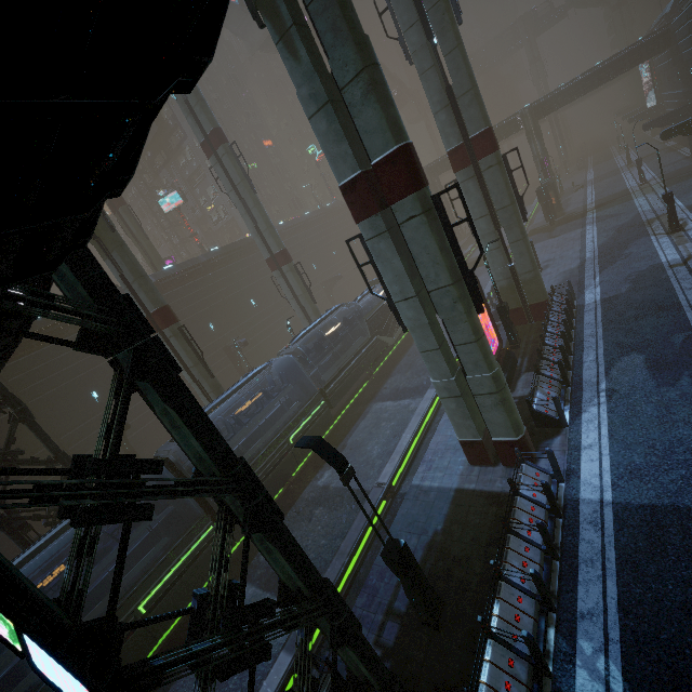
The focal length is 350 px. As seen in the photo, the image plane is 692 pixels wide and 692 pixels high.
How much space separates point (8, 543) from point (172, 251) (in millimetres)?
54547

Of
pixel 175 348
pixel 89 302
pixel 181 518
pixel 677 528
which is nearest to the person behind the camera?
pixel 89 302

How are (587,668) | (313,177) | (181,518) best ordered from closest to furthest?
(587,668) < (181,518) < (313,177)

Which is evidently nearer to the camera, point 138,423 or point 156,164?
point 138,423

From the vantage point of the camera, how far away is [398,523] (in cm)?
1159

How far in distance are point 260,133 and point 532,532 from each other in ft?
221

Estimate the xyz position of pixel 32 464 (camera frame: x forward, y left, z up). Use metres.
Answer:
(14.39, 13.02, -4.92)

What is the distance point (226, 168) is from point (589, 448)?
87.1ft

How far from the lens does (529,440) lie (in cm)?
1101

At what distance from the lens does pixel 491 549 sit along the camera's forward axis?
9367 millimetres

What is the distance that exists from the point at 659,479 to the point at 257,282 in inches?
1483

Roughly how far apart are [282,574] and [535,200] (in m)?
65.2

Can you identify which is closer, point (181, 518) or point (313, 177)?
point (181, 518)

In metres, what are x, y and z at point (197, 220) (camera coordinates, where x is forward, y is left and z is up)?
(57.66, 24.77, 20.99)

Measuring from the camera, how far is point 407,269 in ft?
32.4

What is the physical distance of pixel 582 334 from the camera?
53.2 feet

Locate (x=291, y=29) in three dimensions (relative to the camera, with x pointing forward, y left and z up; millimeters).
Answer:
(8195, 1293, 7491)

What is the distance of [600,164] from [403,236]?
6455 centimetres

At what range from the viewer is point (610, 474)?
9.66 m

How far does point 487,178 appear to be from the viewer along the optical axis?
55.7 ft

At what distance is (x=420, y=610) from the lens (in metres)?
8.15

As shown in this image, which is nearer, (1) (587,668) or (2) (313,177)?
(1) (587,668)

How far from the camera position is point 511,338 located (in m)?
17.7
